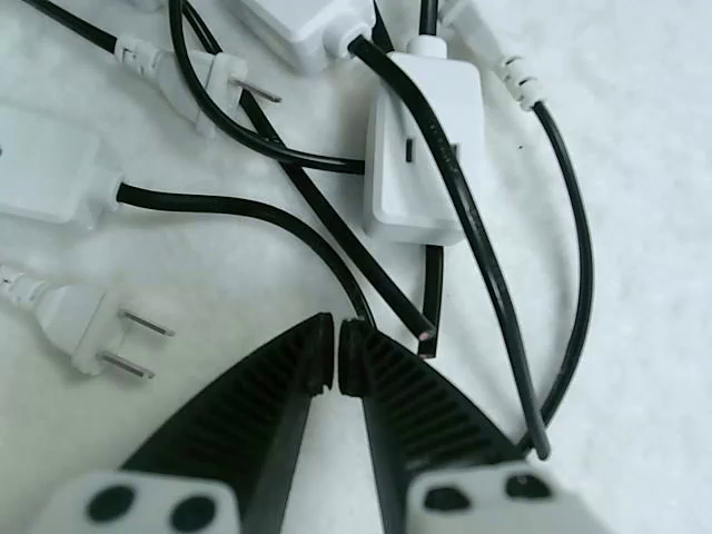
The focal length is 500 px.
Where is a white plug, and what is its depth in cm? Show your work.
Position in the image: (82, 319)
Opposite edges: (71, 363), (90, 287)
Size in pixels = sqrt((90 - 71)**2 + (363 - 287)**2) = 78 px
Real size ~ 2.1 cm
Depth = focal length * real size / size in pixels = 500 * 2.1 / 78 = 13.5 cm
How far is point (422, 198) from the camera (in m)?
0.130
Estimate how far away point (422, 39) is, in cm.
14.0
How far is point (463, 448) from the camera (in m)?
0.084
